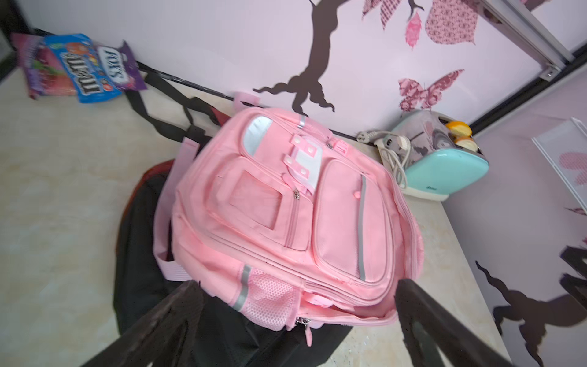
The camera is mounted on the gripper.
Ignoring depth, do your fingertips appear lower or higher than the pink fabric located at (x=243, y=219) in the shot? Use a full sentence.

In the shot, the fingertips appear lower than the pink fabric located at (x=243, y=219).

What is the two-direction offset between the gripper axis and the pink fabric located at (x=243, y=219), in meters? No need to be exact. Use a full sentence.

To line the gripper up with the pink fabric located at (x=243, y=219) in its own frame, it should move 0.07 meters to the left and 0.08 meters down.

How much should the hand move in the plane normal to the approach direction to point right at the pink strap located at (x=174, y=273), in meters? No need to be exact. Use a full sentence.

The in-plane displacement from the gripper axis to the pink strap located at (x=174, y=273) amounts to 0.14 meters to the left and 0.12 meters down.

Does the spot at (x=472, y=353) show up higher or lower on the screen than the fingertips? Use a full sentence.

The spot at (x=472, y=353) is lower in the frame.

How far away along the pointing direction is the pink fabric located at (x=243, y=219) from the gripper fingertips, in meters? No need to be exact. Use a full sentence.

The approach-axis offset between the TCP and the pink fabric located at (x=243, y=219) is 0.15 meters.

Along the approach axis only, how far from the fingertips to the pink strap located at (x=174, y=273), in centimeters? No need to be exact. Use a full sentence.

Counting only the direction the gripper points, the pink strap located at (x=174, y=273) is ahead of the jaw tips by 11 centimeters.

